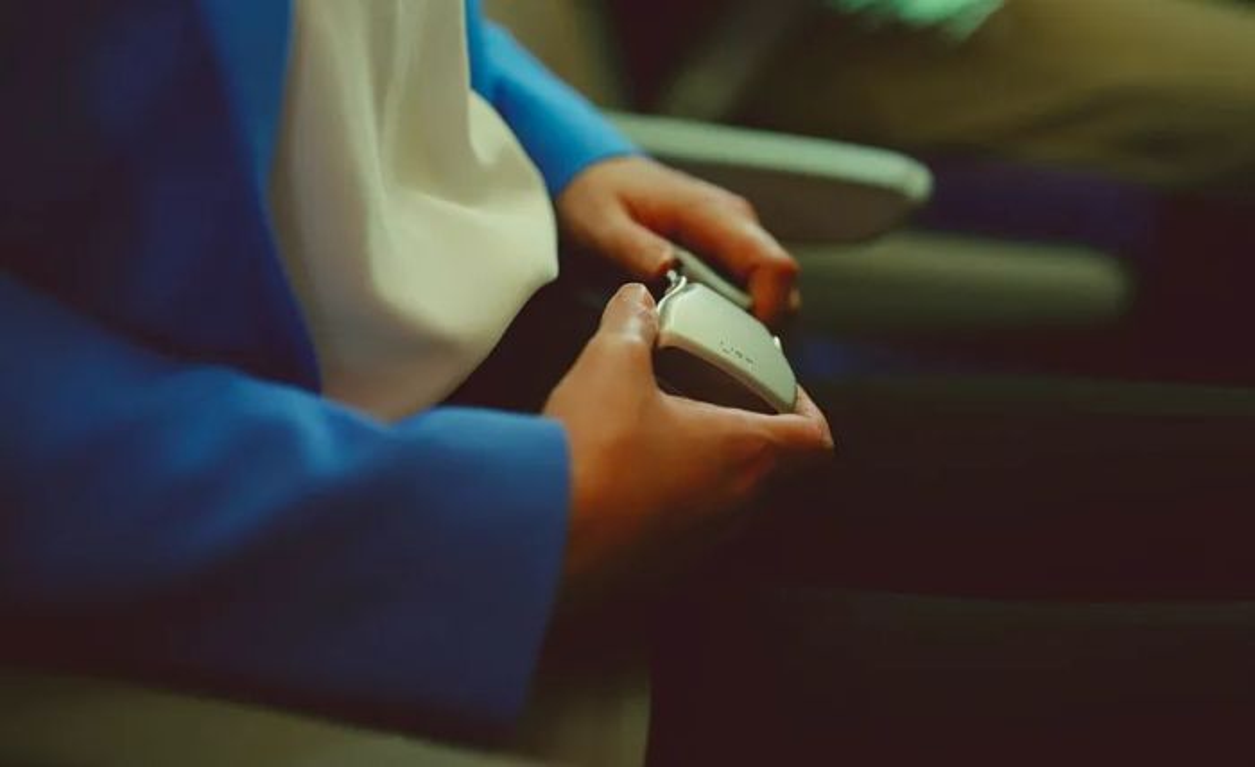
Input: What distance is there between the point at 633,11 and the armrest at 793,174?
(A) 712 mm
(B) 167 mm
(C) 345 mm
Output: (C)
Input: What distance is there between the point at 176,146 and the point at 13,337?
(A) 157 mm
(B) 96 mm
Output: (B)
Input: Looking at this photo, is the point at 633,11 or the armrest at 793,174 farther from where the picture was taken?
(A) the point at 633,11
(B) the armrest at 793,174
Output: (A)
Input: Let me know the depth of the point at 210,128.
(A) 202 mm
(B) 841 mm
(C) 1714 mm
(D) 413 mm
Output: (B)
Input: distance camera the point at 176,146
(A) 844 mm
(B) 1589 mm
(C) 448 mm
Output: (A)
